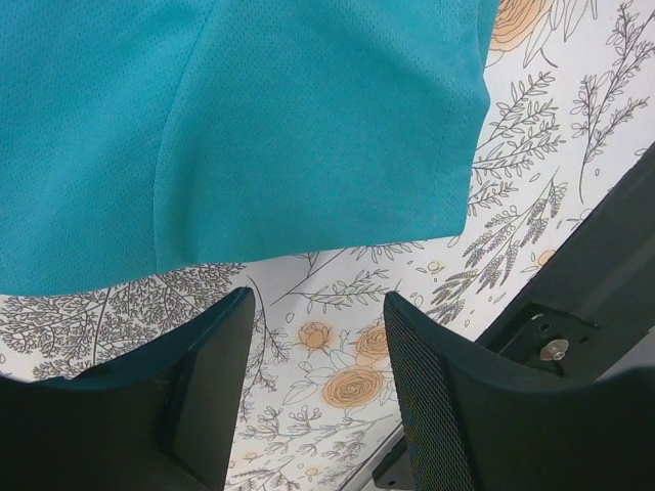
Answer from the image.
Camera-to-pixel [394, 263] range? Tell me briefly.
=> Looks like 201 mm.
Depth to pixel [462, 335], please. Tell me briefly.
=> Approximately 242 mm.
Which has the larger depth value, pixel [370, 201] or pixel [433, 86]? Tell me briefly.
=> It would be pixel [370, 201].
